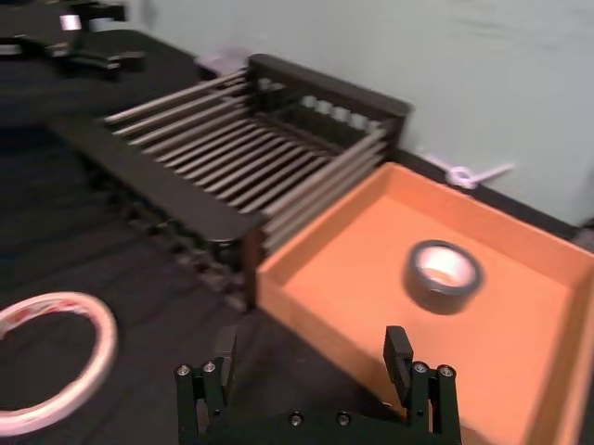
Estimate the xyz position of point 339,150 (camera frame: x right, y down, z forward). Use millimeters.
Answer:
(47, -90, 426)

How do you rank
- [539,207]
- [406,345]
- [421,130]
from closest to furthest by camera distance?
[406,345] < [539,207] < [421,130]

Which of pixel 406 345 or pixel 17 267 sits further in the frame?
pixel 17 267

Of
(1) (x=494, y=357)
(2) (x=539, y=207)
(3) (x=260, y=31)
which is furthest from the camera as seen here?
(3) (x=260, y=31)

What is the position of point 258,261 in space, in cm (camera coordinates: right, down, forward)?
(-2.8, 2.3, 25.4)

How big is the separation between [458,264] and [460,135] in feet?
0.614

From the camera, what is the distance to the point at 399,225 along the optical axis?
366mm

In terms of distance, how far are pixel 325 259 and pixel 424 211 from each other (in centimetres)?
12.8

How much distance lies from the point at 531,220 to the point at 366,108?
0.697 feet

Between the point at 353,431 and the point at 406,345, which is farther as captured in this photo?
the point at 406,345

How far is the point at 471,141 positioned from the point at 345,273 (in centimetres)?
23.2

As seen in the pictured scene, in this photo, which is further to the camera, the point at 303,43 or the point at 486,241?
the point at 303,43

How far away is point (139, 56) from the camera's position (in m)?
0.344

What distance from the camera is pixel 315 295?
0.970ft

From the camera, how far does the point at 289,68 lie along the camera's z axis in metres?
0.423

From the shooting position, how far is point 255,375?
0.791 ft

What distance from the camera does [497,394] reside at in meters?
0.244

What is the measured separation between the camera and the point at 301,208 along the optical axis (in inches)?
11.15

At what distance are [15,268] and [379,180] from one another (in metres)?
0.329

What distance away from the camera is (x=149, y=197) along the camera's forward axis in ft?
0.775

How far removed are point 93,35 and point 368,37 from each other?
2.099 feet

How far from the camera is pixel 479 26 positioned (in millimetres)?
355

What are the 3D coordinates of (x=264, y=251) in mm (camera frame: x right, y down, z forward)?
(-25, 17, 259)
